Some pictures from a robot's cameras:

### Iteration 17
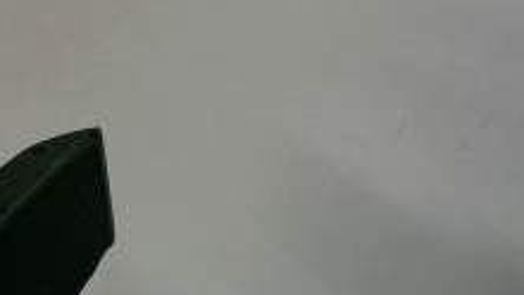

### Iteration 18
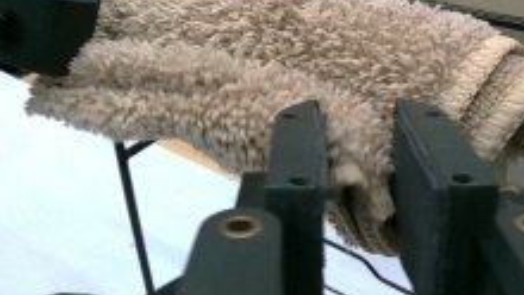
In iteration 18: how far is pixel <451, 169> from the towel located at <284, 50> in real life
A string stretched from the towel located at <284, 50> to pixel <451, 169> would measure 7.0 cm.

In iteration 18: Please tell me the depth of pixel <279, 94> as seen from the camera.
Looking through the camera, pixel <279, 94> is about 12.6 cm away.

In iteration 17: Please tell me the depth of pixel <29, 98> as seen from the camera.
From the lens, pixel <29, 98> is about 20.9 cm away.

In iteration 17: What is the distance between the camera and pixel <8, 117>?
Pixel <8, 117> has a depth from the camera of 20.7 cm.

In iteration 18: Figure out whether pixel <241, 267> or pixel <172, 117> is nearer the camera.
Depth-wise, of pixel <172, 117> and pixel <241, 267>, the nearer is pixel <241, 267>.

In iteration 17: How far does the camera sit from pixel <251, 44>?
The image puts pixel <251, 44> at a depth of 19.0 cm.

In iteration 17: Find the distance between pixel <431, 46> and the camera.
The estimated depth of pixel <431, 46> from the camera is 16.6 cm.

